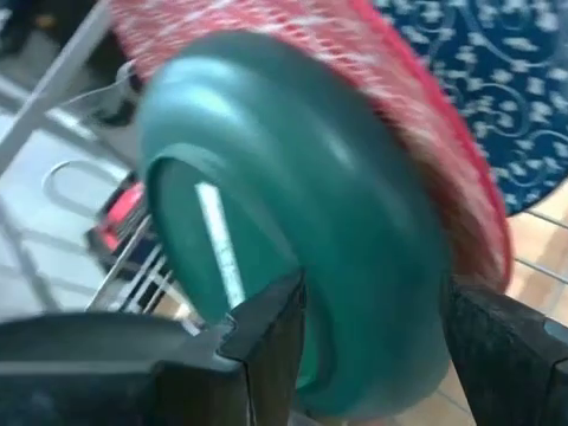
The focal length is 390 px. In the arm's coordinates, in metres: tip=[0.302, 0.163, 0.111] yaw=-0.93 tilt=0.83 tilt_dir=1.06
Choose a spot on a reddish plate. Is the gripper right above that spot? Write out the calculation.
Reddish plate: pixel (441, 167)
Spot straight below the gripper: (373, 283)
Error right in the picture ≈ 0.024 m
Error up in the picture ≈ 0.027 m
Picture right, in the arm's axes = (cos(yaw), sin(yaw)) = (cos(-0.93), sin(-0.93)) = (0.598, -0.802)
Picture up, in the arm's axes = (-sin(yaw), cos(yaw)) = (0.802, 0.598)
Move = error right · picture right + error up · picture up = 0.024 · (0.598, -0.802) + 0.027 · (0.802, 0.598) = (0.036, -0.003) m
Goal = tip + move = (0.302, 0.163) + (0.036, -0.003) = (0.338, 0.160) m
Length of the move = √(0.036² + (-0.003)²) = 0.036 m
Lined up (within 0.02 m)? 0.036 ≥ 0.02, so no
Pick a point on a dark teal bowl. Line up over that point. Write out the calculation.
Dark teal bowl: pixel (312, 201)
Spot straight below the gripper: (373, 283)
Error right in the picture ≈ -0.008 m
Error up in the picture ≈ 0.018 m
Picture right, in the arm's axes = (cos(yaw), sin(yaw)) = (cos(-0.93), sin(-0.93)) = (0.598, -0.802)
Picture up, in the arm's axes = (-sin(yaw), cos(yaw)) = (0.802, 0.598)
Move = error right · picture right + error up · picture up = -0.008 · (0.598, -0.802) + 0.018 · (0.802, 0.598) = (0.010, 0.017) m
Goal = tip + move = (0.302, 0.163) + (0.010, 0.017) = (0.312, 0.180) m
Length of the move = √(0.010² + 0.017²) = 0.01972 m
Lined up already (within 0.02 m)? 0.01972 < 0.02, so yes
